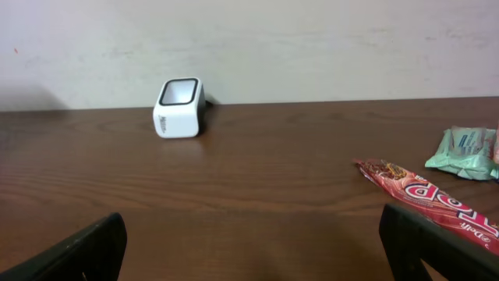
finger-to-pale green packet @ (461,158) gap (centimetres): 37.2
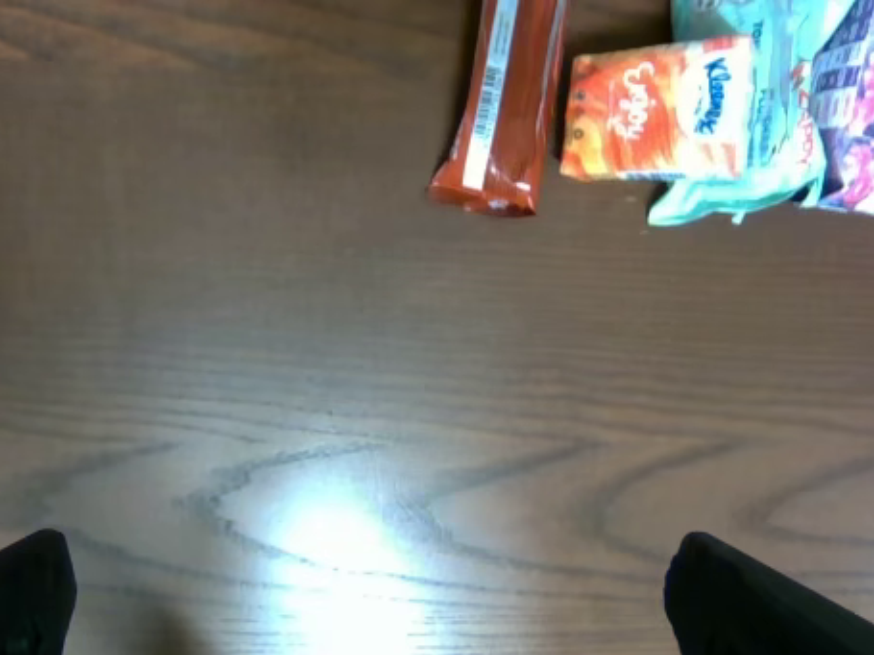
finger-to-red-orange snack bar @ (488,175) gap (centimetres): 22.6
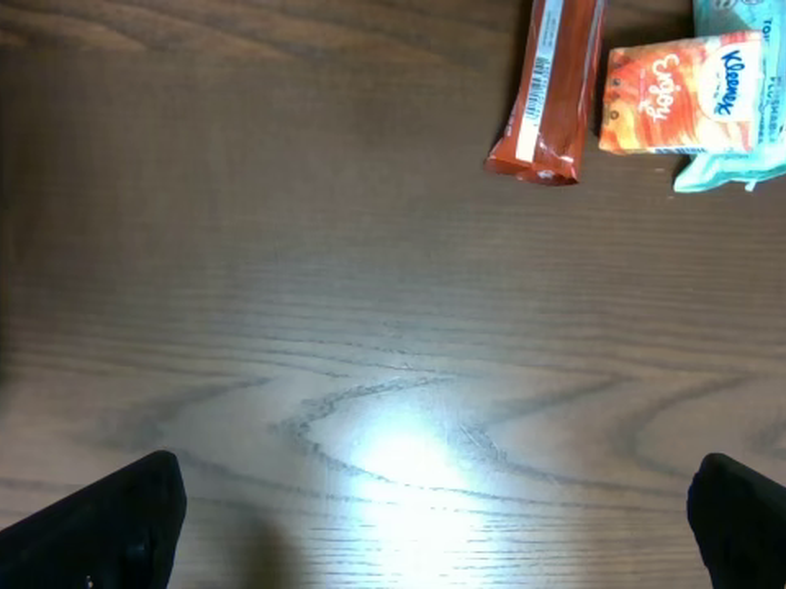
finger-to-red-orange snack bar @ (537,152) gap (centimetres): 22.6
